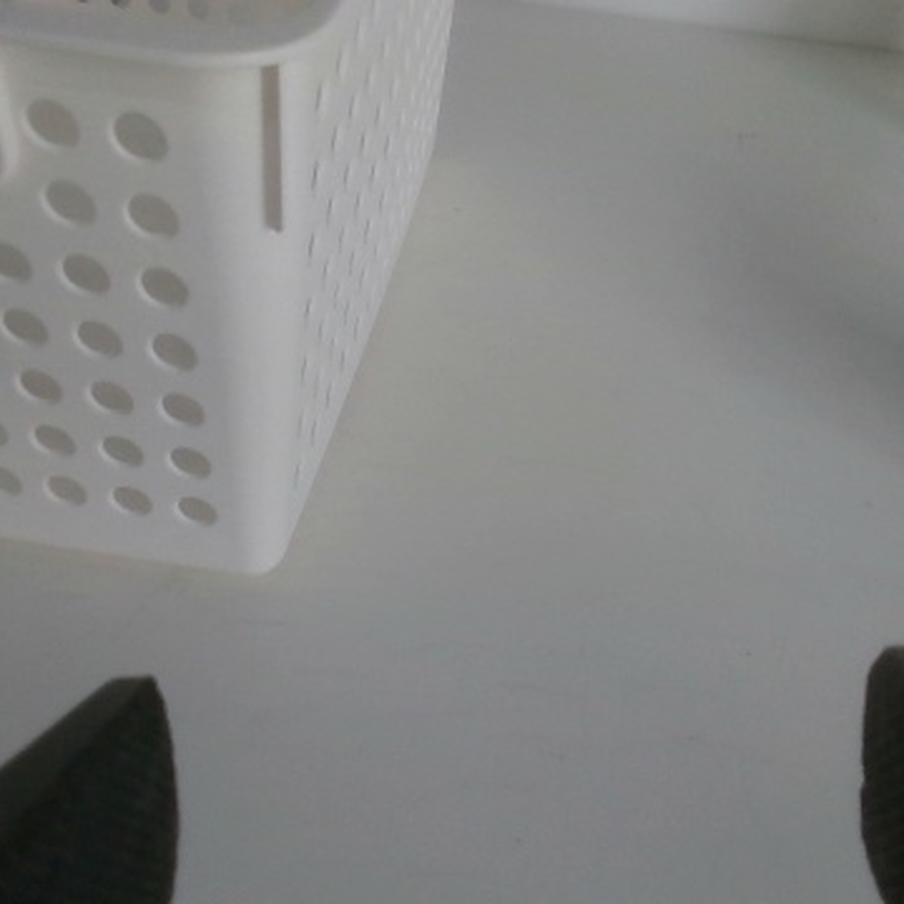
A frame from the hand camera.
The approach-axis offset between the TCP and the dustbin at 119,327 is 122 millimeters.
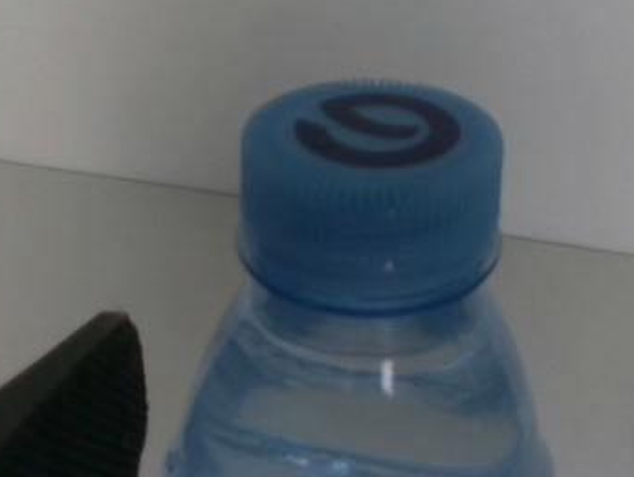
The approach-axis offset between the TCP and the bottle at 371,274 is 199 millimeters.
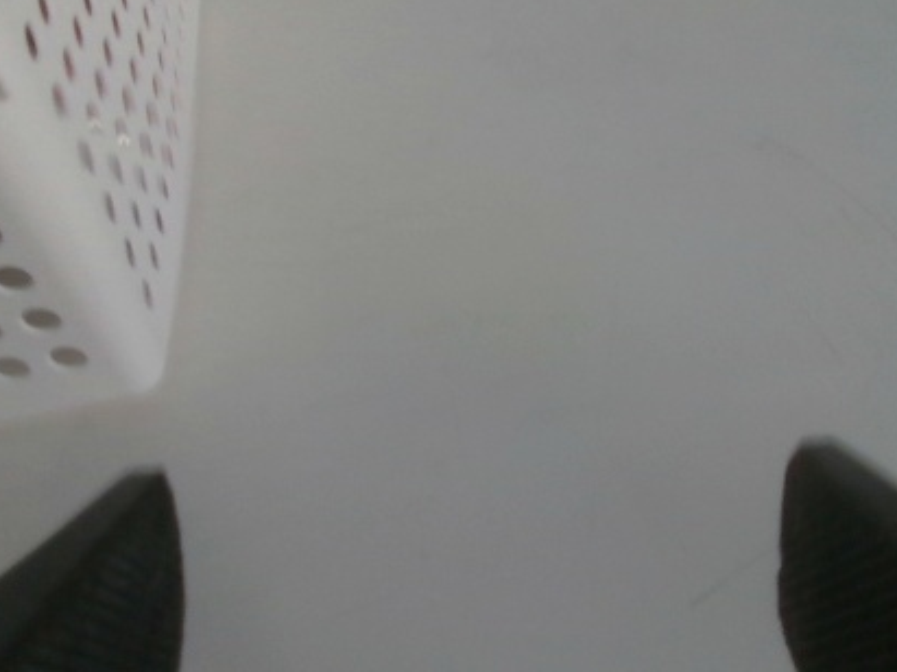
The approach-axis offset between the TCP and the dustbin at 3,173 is 110 millimeters.
